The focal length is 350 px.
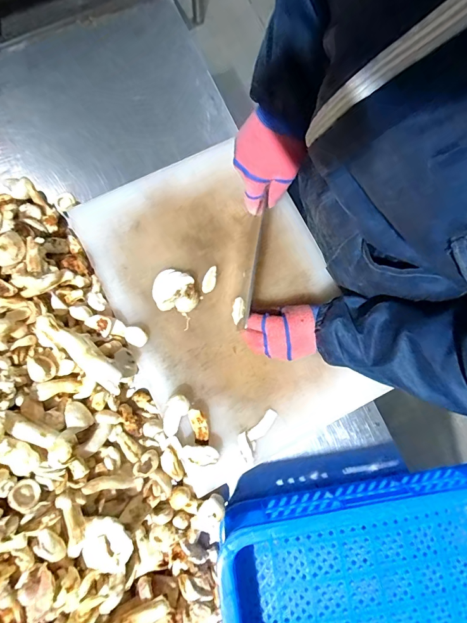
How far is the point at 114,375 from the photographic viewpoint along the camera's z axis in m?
0.44

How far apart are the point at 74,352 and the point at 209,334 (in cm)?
18.0

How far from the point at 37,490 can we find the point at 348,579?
41.6 centimetres

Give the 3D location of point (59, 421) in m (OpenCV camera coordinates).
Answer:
(-0.212, 0.134, 0.431)

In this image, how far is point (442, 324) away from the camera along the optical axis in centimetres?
34.9

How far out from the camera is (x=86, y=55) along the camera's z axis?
2.049 feet

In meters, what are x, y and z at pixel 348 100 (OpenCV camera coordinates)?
(0.063, -0.116, 0.195)

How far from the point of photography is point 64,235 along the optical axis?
0.56m

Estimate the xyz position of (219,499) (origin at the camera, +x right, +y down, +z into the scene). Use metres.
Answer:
(-0.018, 0.246, 0.462)

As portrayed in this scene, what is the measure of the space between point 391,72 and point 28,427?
1.489 feet

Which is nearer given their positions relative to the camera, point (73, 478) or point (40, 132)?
point (73, 478)

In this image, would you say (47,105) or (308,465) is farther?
(47,105)

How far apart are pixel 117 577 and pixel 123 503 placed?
0.258ft

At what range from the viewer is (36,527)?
0.41 metres

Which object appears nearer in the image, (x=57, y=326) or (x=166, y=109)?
(x=57, y=326)

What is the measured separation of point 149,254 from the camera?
53.6 cm

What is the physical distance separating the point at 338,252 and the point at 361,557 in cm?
41.0

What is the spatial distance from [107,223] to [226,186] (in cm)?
19.1

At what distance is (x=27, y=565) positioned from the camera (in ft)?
1.27

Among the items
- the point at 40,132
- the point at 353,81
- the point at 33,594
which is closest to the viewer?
the point at 353,81

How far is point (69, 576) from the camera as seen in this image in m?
0.40

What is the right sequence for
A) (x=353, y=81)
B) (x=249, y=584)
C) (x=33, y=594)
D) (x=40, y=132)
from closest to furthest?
(x=353, y=81) < (x=33, y=594) < (x=249, y=584) < (x=40, y=132)

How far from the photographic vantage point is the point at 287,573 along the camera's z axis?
1.543 feet
